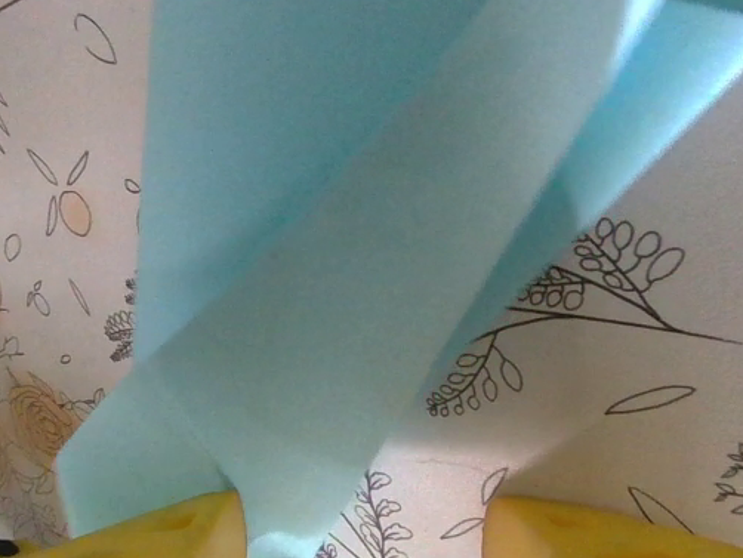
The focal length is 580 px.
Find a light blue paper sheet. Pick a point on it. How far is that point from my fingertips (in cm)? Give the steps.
Where the fingertips would meet: pixel (375, 517), depth ~ 9.3 cm
Light blue paper sheet: pixel (388, 126), depth ~ 7.2 cm
Ahead = object depth - fingertip depth = 7.2 - 9.3 = -2.1 cm
Right of the fingertips ~ 0.1 cm
Down from the fingertips ~ -5.7 cm
Straight-line distance = sqrt(ahead**2 + right**2 + down**2) = sqrt((-2.1)**2 + 0.1**2 + (-5.7)**2) = 6.1 cm
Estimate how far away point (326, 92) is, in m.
0.08
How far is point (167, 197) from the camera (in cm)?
9.9
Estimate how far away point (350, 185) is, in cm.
7.6
